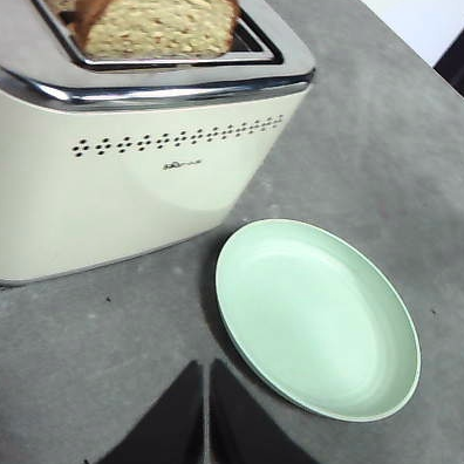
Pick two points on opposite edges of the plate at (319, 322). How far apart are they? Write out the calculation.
Actual size ≈ 20.3 cm
Opposite edges: (232, 236), (402, 405)
Apparent size = √((402 - 232)² + (405 - 236)²) = 240 px
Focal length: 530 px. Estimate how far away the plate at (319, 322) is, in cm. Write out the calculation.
Depth = focal length × actual size / apparent size = 530 × 20.3 / 240 = 44.8 cm
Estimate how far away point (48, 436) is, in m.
0.335
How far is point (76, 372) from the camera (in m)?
0.368
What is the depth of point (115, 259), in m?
0.416
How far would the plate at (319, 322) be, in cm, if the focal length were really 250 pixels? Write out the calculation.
Depth = focal length × actual size / apparent size = 250 × 20.3 / 240 = 21.1 cm
